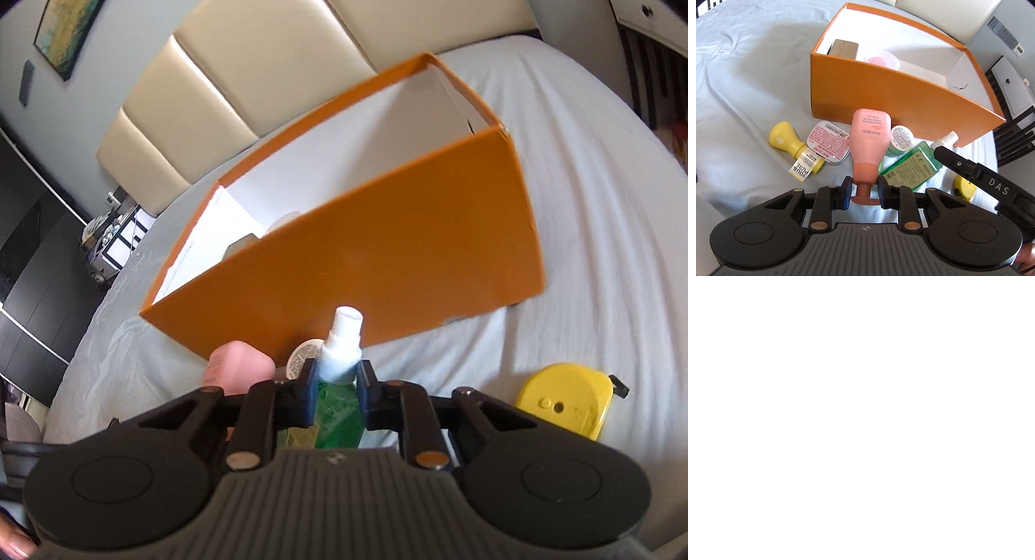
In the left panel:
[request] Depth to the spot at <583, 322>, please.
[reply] Estimated at 0.153 metres.
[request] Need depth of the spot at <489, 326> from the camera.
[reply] Close to 0.192 metres.
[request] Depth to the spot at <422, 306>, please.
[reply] Estimated at 0.199 metres.
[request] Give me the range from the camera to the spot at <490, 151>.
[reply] It's about 0.116 metres away.
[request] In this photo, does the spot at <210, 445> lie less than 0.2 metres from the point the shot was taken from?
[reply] yep
